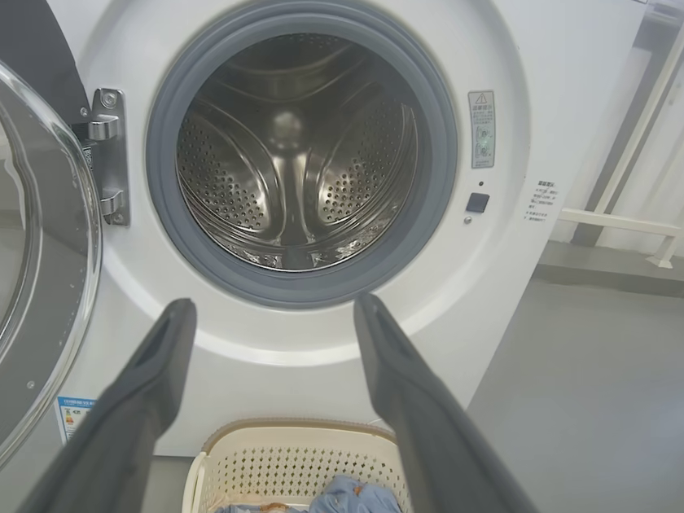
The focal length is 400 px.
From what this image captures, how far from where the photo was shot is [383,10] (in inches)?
13.76

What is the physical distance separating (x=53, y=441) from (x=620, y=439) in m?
0.98

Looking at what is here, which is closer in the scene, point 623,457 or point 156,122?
point 156,122

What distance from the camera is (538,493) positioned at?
681 mm

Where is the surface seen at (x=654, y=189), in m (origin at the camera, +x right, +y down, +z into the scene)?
(0.917, -0.200, 1.292)

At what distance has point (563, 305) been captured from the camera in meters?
1.31

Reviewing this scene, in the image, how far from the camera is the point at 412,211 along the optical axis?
0.47 metres

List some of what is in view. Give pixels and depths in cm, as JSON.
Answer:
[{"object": "white washing machine", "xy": [530, 49], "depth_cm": 37.7}, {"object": "cream basket", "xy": [286, 460], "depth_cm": 55.2}]

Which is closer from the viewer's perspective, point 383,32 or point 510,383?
point 383,32

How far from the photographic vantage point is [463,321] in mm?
524

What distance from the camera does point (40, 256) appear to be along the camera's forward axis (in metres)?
0.27

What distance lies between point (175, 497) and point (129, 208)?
0.41 metres

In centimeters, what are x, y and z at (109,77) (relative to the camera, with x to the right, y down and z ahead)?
(-20.7, -16.0, 32.6)

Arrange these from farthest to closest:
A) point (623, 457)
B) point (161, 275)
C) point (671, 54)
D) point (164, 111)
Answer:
1. point (671, 54)
2. point (623, 457)
3. point (161, 275)
4. point (164, 111)

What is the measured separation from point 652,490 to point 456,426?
91.5 centimetres

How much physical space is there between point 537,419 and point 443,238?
1.824 feet

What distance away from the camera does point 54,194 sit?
253mm

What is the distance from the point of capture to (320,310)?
1.664ft
